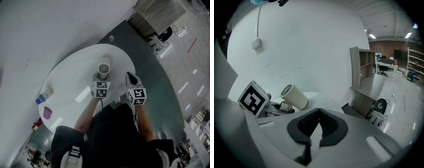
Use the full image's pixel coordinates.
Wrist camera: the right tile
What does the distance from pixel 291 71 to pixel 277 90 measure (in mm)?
245

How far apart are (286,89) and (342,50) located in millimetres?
714

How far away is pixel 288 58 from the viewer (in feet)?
1.219

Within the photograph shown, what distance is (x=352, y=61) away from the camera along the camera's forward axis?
0.606 meters

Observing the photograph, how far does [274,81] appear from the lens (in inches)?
14.72

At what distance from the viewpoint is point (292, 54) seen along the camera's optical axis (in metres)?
0.370

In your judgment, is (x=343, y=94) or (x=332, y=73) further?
(x=343, y=94)

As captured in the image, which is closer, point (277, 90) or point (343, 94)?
point (277, 90)

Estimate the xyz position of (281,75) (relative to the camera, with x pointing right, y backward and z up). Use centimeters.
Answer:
(-34.6, -38.6, 7.8)

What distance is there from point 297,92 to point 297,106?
0.058 m

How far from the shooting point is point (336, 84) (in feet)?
2.117

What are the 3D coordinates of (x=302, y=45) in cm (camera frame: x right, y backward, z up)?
(-15.6, -37.5, 34.0)

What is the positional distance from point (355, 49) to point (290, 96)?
2.711 ft

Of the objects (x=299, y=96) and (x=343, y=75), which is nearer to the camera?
(x=299, y=96)

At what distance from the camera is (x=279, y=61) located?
345mm

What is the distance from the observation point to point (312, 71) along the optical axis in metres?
0.485

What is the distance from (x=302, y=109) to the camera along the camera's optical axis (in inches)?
7.62
